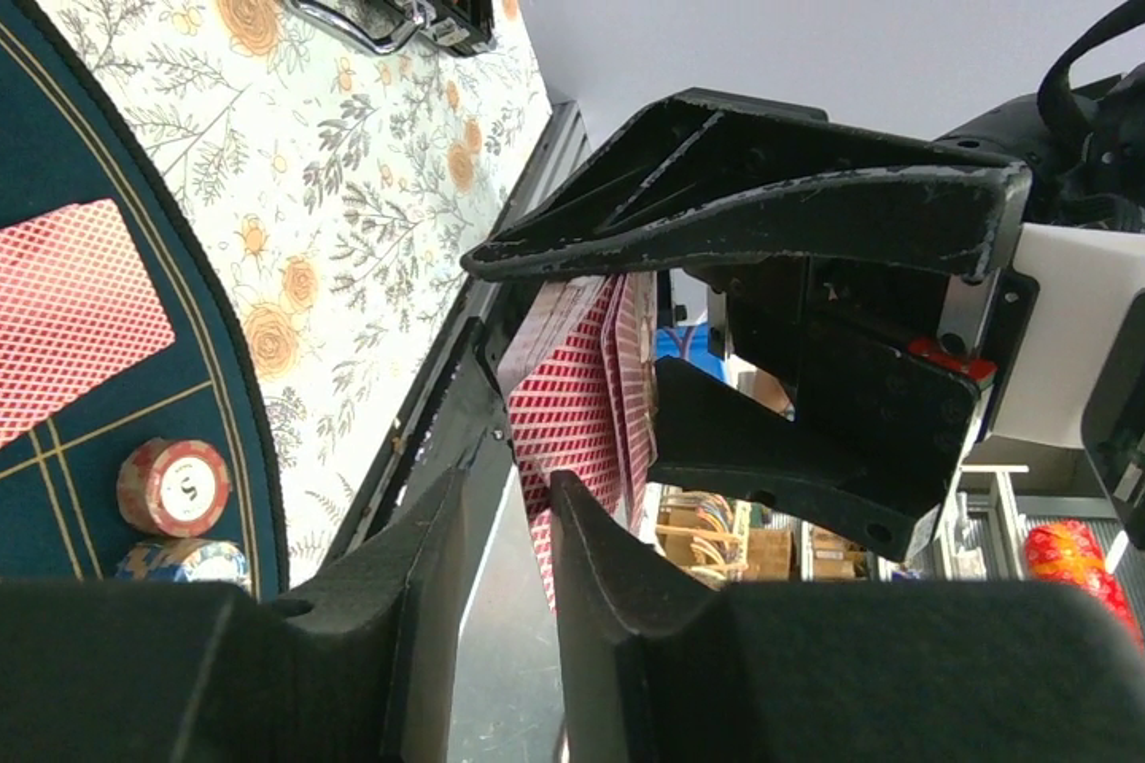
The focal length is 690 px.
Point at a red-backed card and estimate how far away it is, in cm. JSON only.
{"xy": [27, 313], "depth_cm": 24.2}
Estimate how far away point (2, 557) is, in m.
0.232
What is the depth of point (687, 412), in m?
0.217
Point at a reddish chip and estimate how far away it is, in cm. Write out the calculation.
Location: (172, 476)
Endpoints: (171, 534), (175, 441)
Apparent span = √((175 − 171)² + (534 − 441)²) = 93 px
Real span ≈ 3.8 cm
Distance from the camera = focal length × real span / apparent span = 690 × 3.8 / 93 = 28.2 cm
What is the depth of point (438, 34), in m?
0.470
